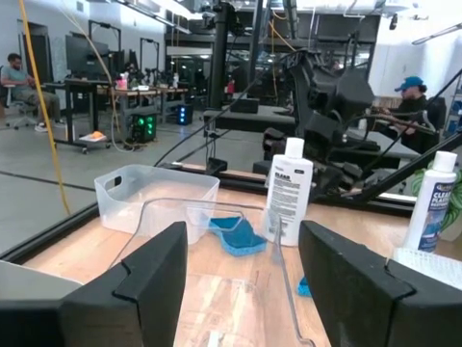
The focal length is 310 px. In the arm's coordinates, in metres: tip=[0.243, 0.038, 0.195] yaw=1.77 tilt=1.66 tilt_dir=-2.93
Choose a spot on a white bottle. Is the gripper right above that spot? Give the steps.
White bottle: at (292, 168)
Where the gripper would land: below the image
Error right in the image ≈ 0.118 m
Error up in the image ≈ 0.376 m
Image right, in the arm's axes = (cos(yaw), sin(yaw)) = (cos(1.77), sin(1.77)) = (-0.198, 0.980)
Image up, in the arm's axes = (-sin(yaw), cos(yaw)) = (-0.980, -0.198)
Move = error right * image right + error up * image up = 0.118 * (-0.198, 0.980) + 0.376 * (-0.980, -0.198) = (-0.392, 0.041) m
Goal = tip + move = (0.243, 0.038) + (-0.392, 0.041) = (-0.149, 0.079) m
Distance to move = sqrt((-0.392)^2 + 0.041^2) = 0.394 m
Lined up (within 0.02 m)? 0.394 >= 0.02, so no
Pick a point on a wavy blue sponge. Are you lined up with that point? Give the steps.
Wavy blue sponge: at (243, 244)
Where the gripper would land: below the image
Error right in the image ≈ 0.052 m
Error up in the image ≈ 0.357 m
Image right, in the arm's axes = (cos(yaw), sin(yaw)) = (cos(1.77), sin(1.77)) = (-0.198, 0.980)
Image up, in the arm's axes = (-sin(yaw), cos(yaw)) = (-0.980, -0.198)
Move = error right * image right + error up * image up = 0.052 * (-0.198, 0.980) + 0.357 * (-0.980, -0.198) = (-0.360, -0.020) m
Goal = tip + move = (0.243, 0.038) + (-0.360, -0.020) = (-0.117, 0.018) m
Distance to move = sqrt((-0.360)^2 + (-0.020)^2) = 0.361 m
Lined up (within 0.02 m)? 0.361 >= 0.02, so no
